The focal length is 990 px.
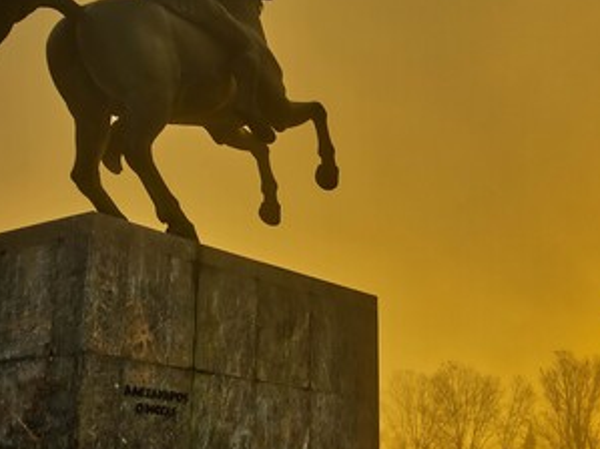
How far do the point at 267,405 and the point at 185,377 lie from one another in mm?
1091

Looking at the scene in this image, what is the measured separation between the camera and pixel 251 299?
9441mm

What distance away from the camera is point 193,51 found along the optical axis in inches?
383

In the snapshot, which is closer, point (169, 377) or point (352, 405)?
point (169, 377)

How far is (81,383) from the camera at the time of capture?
25.3 ft

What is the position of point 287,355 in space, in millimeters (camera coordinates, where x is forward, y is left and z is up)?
(9713, 116, -1285)

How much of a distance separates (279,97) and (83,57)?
7.59 feet

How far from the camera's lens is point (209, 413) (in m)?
8.73

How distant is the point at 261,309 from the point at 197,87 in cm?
232

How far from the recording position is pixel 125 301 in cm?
821

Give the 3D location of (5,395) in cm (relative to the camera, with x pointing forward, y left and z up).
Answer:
(820, 241, -140)

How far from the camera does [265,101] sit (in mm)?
10622

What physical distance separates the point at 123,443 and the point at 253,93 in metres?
4.00

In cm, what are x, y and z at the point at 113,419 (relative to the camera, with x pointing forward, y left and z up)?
(786, 147, -154)

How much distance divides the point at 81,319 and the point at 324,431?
3.17 meters

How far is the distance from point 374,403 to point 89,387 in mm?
4048

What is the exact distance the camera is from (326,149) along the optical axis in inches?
446

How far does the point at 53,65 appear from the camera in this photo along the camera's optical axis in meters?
9.53

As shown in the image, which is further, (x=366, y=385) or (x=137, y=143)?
(x=366, y=385)

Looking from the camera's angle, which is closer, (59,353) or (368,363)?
(59,353)

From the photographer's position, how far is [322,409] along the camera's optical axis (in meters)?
10.0
